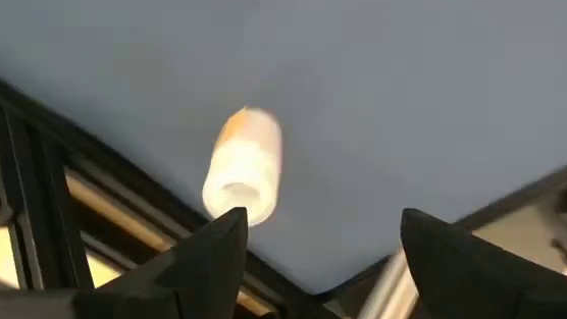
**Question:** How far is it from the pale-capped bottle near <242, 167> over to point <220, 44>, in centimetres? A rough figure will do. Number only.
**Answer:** 7

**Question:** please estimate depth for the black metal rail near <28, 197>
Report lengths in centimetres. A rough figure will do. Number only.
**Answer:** 16

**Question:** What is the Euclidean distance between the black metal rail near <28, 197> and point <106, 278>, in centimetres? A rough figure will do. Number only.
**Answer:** 10

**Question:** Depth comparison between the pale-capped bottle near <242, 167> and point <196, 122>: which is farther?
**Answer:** point <196, 122>

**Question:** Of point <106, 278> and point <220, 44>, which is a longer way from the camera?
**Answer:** point <106, 278>

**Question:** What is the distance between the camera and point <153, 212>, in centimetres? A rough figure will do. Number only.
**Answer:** 21

